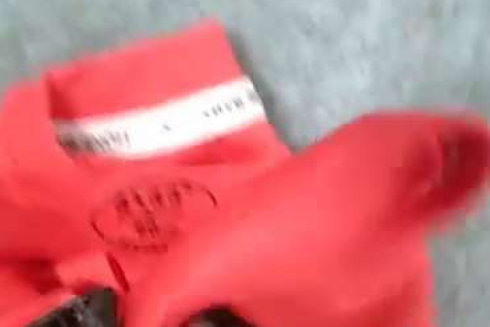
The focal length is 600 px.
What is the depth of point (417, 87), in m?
0.178
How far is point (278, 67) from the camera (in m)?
0.174
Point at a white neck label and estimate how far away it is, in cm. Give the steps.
Position in the image: (195, 119)
Edge pixels: (156, 107), (167, 152)
Size in pixels = sqrt((167 - 156)^2 + (152 - 107)^2) = 46 px
True size ≈ 1.2 cm
Depth = focal length * true size / size in pixels = 600 * 1.2 / 46 = 15.7 cm
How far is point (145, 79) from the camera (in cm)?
15.7
